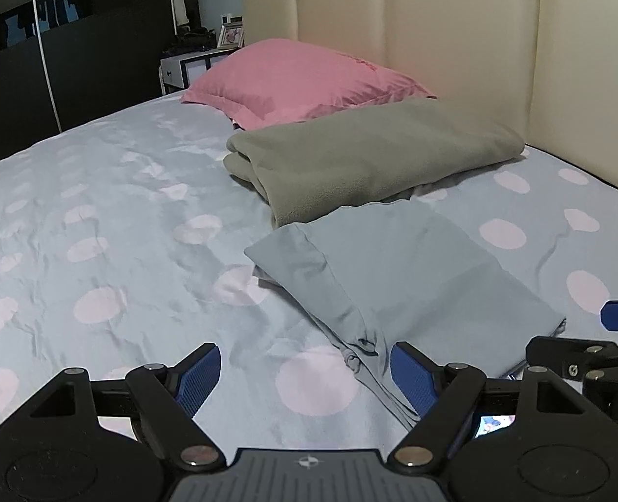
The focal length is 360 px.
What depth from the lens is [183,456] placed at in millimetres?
58

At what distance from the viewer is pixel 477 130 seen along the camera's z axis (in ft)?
2.023

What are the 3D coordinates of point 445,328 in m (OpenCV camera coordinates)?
(0.125, 0.070, 0.311)

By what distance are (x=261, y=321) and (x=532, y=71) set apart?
786 millimetres

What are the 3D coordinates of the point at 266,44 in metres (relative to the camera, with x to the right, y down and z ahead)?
(-0.141, -0.699, 1.091)

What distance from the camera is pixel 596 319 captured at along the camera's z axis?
1.043 ft

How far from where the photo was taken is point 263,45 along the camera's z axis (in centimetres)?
109.0

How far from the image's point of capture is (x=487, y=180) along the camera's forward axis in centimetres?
57.9

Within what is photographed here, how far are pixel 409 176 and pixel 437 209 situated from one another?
6.4 centimetres

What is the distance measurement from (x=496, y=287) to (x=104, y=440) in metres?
0.371

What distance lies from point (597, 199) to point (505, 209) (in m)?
0.246

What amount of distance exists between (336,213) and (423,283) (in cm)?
15.9

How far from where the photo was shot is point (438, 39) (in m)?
0.801

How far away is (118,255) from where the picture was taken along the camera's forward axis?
0.465m

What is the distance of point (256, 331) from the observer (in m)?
0.346

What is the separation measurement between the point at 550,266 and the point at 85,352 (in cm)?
55.7

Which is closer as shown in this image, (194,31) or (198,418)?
(198,418)

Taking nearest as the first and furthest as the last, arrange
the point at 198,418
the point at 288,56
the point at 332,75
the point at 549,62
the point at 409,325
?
the point at 198,418 → the point at 409,325 → the point at 549,62 → the point at 332,75 → the point at 288,56

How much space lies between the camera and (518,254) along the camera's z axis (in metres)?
0.416

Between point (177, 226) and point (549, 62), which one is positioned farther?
point (549, 62)

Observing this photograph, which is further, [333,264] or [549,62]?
[549,62]

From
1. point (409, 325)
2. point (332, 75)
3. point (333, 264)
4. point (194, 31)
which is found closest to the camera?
point (409, 325)

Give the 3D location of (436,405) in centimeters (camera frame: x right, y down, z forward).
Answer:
(3.0, 3.7, 7.8)
